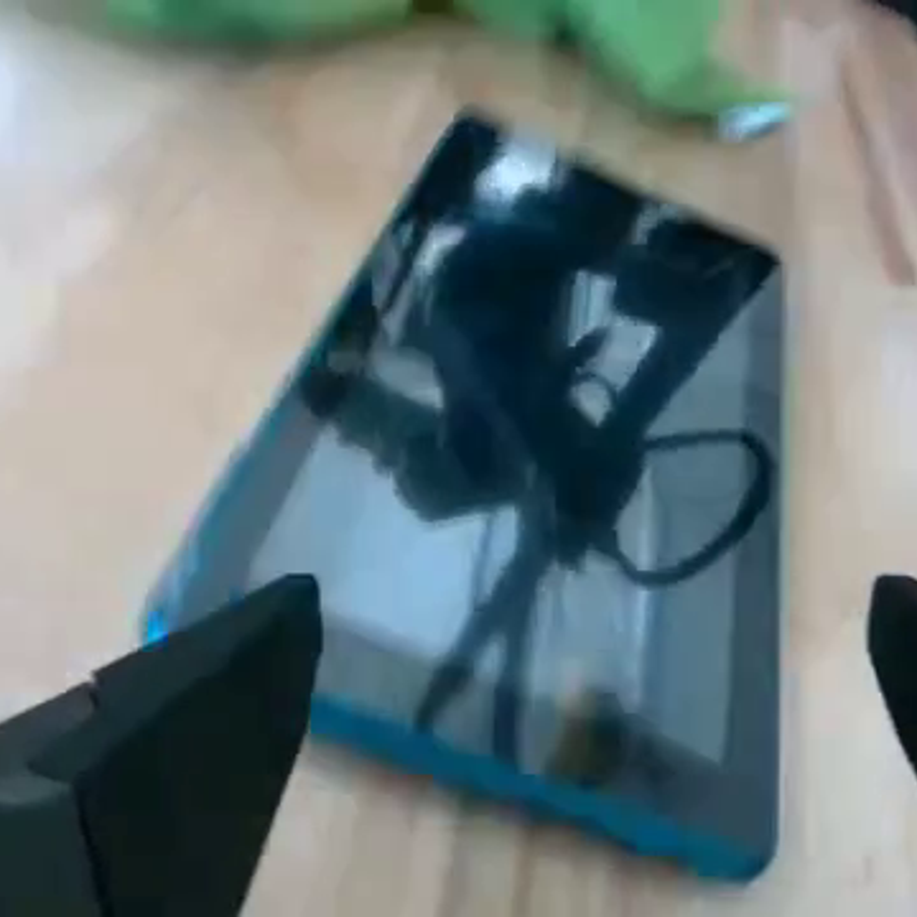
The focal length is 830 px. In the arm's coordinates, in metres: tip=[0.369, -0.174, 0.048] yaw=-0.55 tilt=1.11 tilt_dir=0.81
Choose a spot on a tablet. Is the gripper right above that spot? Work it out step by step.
Tablet: at (515, 485)
Where the gripper would land: (483, 732)
Error right in the picture ≈ 0.004 m
Error up in the picture ≈ 0.054 m
Picture right, in the arm's axes = (cos(yaw), sin(yaw)) = (cos(-0.55), sin(-0.55)) = (0.853, -0.523)
Picture up, in the arm's axes = (-sin(yaw), cos(yaw)) = (0.523, 0.853)
Move = error right × picture right + error up × picture up = 0.004 × (0.853, -0.523) + 0.054 × (0.523, 0.853) = (0.032, 0.044) m
New position = tip + move = (0.369, -0.174) + (0.032, 0.044) = (0.401, -0.130) m
Distance to move = √(0.032² + 0.044²) = 0.054 m
Lined up (within 0.02 m)? 0.054 ≥ 0.02, so no
